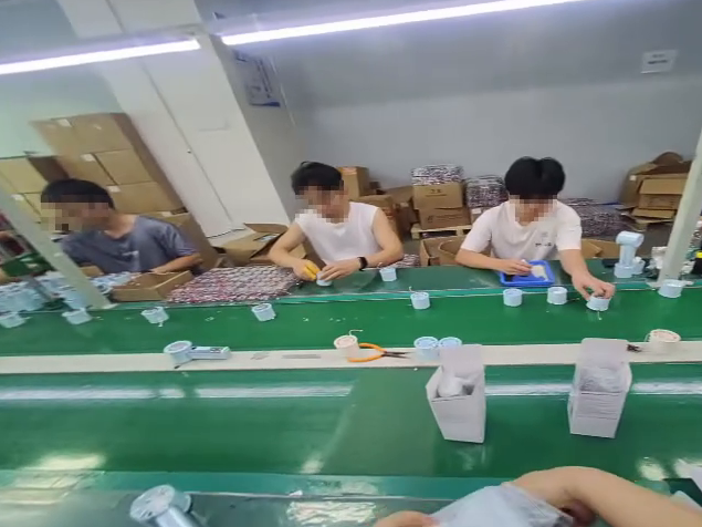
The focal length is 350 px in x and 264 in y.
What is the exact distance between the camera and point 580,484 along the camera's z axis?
29.2 cm

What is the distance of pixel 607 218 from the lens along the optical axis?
3.090m

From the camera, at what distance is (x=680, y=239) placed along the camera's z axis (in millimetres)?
828

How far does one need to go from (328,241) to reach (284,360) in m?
0.882

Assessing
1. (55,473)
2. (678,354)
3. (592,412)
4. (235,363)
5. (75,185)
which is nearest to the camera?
(592,412)

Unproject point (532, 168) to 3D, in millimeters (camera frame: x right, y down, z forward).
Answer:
(597, -421, 1075)

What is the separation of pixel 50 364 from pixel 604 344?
139.7 centimetres

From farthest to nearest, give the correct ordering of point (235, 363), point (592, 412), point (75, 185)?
point (75, 185), point (235, 363), point (592, 412)

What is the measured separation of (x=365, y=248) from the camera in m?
1.604

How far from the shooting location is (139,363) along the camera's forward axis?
1.125 m

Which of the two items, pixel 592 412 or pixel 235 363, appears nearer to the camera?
pixel 592 412

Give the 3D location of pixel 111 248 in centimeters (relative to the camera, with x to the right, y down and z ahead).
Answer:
(-121.0, -9.3, 220.0)

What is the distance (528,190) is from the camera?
3.606 ft

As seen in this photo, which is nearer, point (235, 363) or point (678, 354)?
point (678, 354)

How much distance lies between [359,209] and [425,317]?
2.464ft

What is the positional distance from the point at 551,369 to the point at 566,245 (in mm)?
713

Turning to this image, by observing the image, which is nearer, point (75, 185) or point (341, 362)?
point (341, 362)

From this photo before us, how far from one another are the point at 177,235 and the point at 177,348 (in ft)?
3.977

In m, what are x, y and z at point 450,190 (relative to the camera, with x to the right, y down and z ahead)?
(1.004, -0.974, 3.427)

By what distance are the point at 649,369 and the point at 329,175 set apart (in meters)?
1.241

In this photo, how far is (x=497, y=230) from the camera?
4.550ft

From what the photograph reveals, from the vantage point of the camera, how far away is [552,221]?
1250mm

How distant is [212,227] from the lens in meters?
4.531
